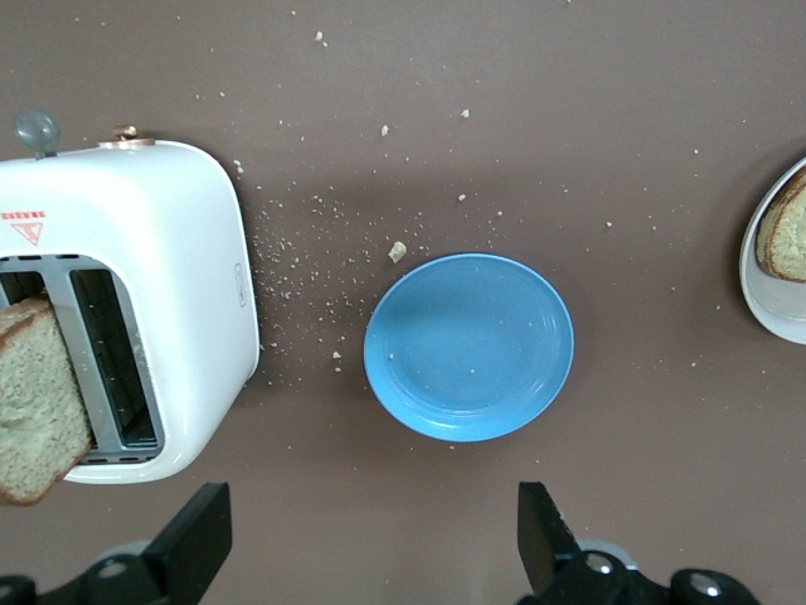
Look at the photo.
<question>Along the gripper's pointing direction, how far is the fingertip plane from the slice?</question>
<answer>It's 12.4 cm.</answer>
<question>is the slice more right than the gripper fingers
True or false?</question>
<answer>false</answer>
